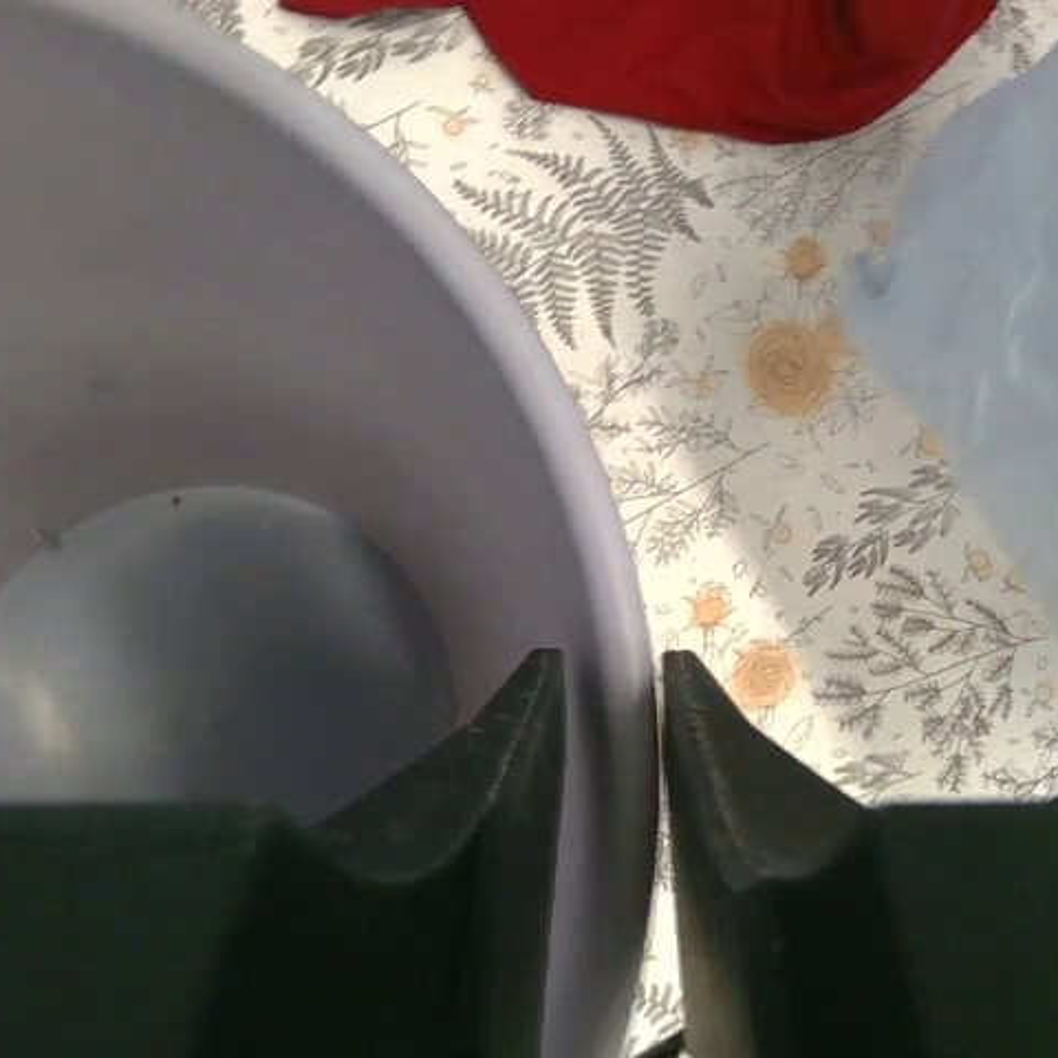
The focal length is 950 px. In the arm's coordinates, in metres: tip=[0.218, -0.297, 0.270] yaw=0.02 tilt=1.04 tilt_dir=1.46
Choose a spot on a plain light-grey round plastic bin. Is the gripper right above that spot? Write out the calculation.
Plain light-grey round plastic bin: at (25, 287)
Going straight down, the gripper lands at: (616, 658)
Gap right in the picture ≈ -0.115 m
Gap up in the picture ≈ 0.079 m
Picture right, in the arm's axes = (cos(yaw), sin(yaw)) = (cos(0.02), sin(0.02)) = (1.000, 0.020)
Picture up, in the arm's axes = (-sin(yaw), cos(yaw)) = (-0.020, 1.000)
Move = gap right * picture right + gap up * picture up = -0.115 * (1.000, 0.020) + 0.079 * (-0.020, 1.000) = (-0.117, 0.077) m
Goal = tip + move = (0.218, -0.297) + (-0.117, 0.077) = (0.101, -0.220) m
Length of the move = sqrt((-0.117)^2 + 0.077^2) = 0.140 m
Lined up (within 0.02 m)? 0.140 >= 0.02, so no
